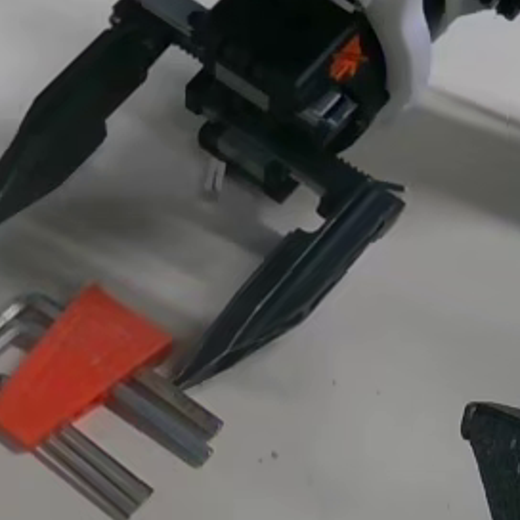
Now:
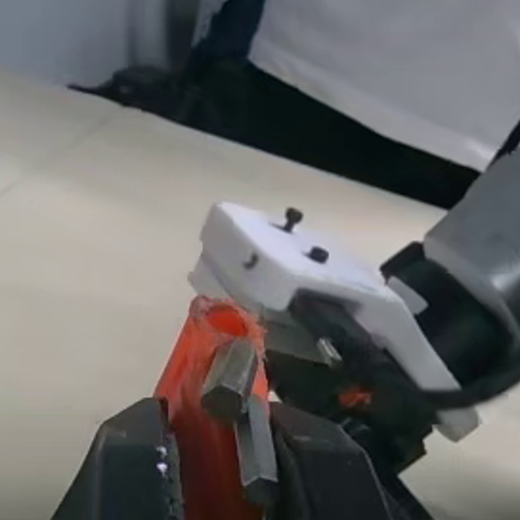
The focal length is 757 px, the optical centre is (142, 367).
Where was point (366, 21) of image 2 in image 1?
out of view
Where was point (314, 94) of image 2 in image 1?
out of view
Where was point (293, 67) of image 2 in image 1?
out of view
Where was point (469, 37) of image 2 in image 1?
out of view
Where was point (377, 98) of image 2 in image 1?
out of view
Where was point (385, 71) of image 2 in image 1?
out of view
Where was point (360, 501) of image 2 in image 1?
on the gripper
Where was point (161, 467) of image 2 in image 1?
on the gripper
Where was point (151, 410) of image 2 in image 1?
on the gripper
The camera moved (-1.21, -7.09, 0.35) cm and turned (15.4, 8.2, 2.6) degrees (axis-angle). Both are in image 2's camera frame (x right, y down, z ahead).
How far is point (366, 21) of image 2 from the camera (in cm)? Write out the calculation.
Match in image 1: out of view, so can't triangulate
Estimated depth ≈ 65.7 cm
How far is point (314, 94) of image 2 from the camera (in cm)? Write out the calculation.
Match in image 1: out of view, so can't triangulate
Estimated depth ≈ 69.8 cm
